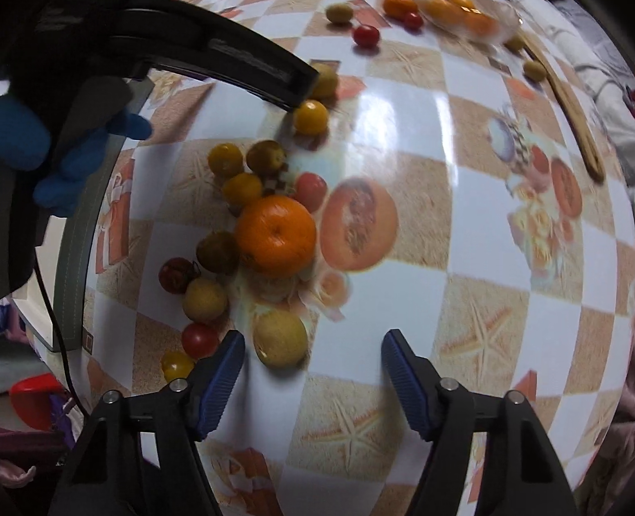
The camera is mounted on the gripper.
What distance separates the tan round fruit @ column 280, row 338 from the camera? Roughly is fine.
0.11 m
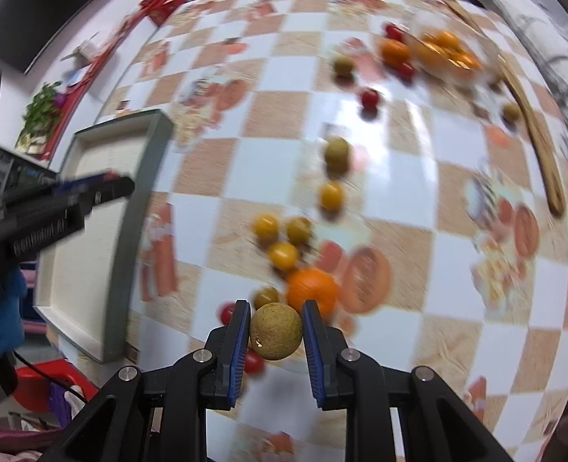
What distance separates the spot at pixel column 112, row 224 from the camera? Roughly is fine.
0.25 m
